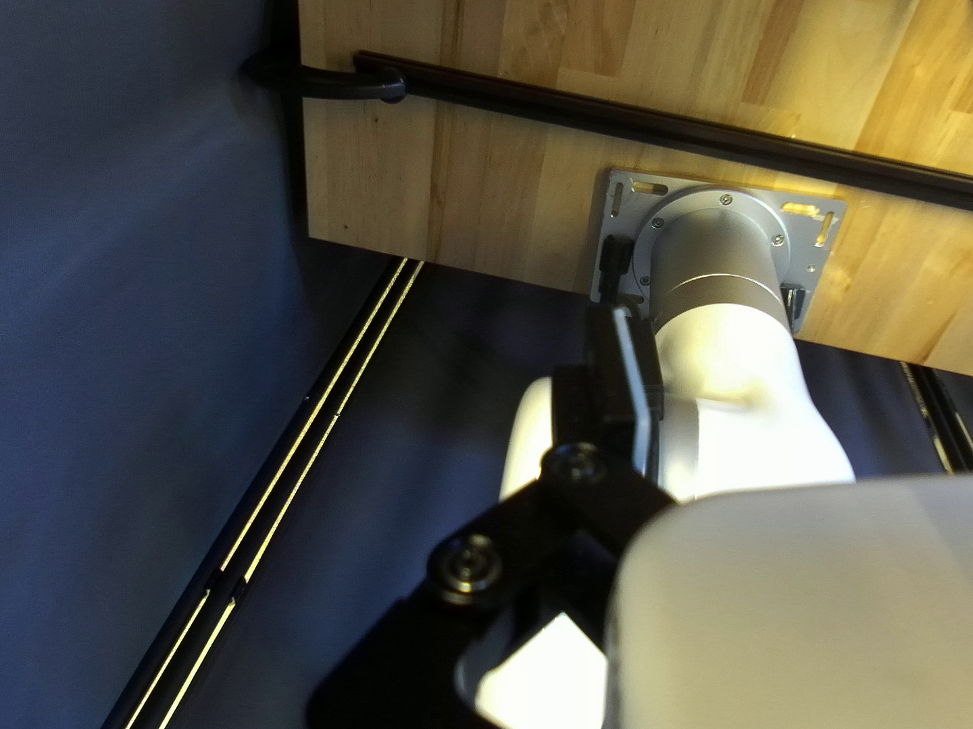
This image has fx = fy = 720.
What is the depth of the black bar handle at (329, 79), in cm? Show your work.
Physical size ≈ 11.9 cm
Opposite edges: (242, 66), (406, 91)
Apparent size = sqrt((406 - 242)^2 + (91 - 66)^2) = 166 px
Distance = focal length * physical size / apparent size = 720 * 11.9 / 166 = 51.6 cm
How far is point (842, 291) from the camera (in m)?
0.593
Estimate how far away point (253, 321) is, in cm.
62.1
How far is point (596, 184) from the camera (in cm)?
57.0
